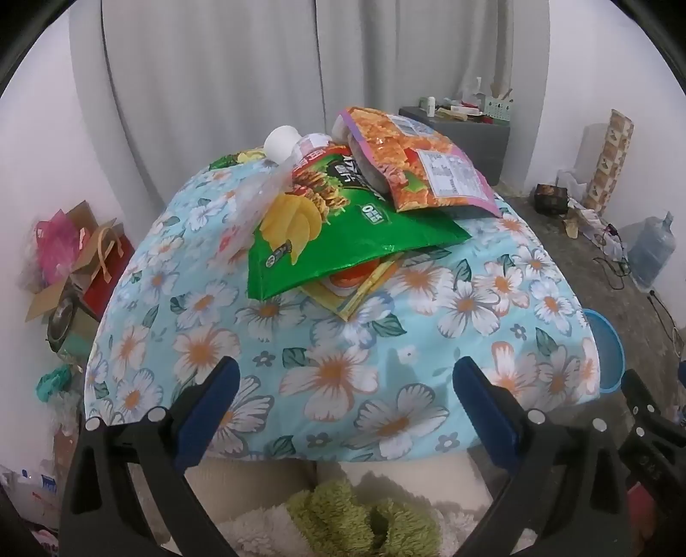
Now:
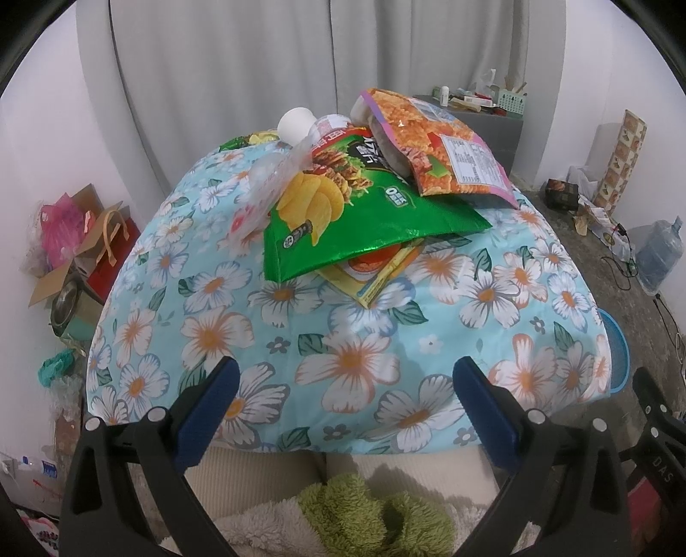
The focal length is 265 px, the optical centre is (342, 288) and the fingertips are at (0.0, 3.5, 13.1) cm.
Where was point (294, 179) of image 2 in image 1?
[276, 200]
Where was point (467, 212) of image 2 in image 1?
[446, 224]
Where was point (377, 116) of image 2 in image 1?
[354, 134]
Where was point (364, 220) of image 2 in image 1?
[341, 237]
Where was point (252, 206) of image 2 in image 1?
[238, 226]
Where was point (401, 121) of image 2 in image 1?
[379, 138]
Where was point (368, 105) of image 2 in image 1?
[347, 124]
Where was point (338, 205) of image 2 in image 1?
[316, 225]
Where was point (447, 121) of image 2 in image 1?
[425, 135]
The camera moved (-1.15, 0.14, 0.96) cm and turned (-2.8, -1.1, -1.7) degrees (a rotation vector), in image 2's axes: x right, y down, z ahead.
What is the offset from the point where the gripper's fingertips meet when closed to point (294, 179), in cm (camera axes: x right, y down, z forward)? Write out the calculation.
Match in image 1: (276, 200)
Lens distortion: small
Without the rotation = (276, 200) rotated by (2.8, 1.1, 1.7) degrees = (283, 184)
Disparity in x = 283 - 294 = -11 px
Pixels from centre = 283 - 342 = -59 px
Depth = (focal length * move right - pixels from centre * move ahead) / disparity = (265 * (-1.15) - (-59) * 0.96) / (-11) = (-304.75 - (-56.64)) / (-11) = -248.11 / (-11) = 22.6 cm
Right of the camera: about -4.4 cm
Down from the camera: about -10.0 cm
From the fingertips = (right, down, depth) - fingertips = (-4.4, -10.0, 22.6) - (0.0, 3.5, 13.1) = (-4.4, -13.5, 9.5) cm
Between the fingers? no
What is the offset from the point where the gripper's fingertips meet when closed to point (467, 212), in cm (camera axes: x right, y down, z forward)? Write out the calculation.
Match in image 1: (446, 224)
Lens distortion: too large to triangulate
Depth: about 22.6 cm
Right of the camera: about 12.0 cm
Down from the camera: about -7.3 cm
From the fingertips = (right, down, depth) - fingertips = (12.0, -7.3, 22.6) - (0.0, 3.5, 13.1) = (12.0, -10.8, 9.5) cm
Between the fingers? no
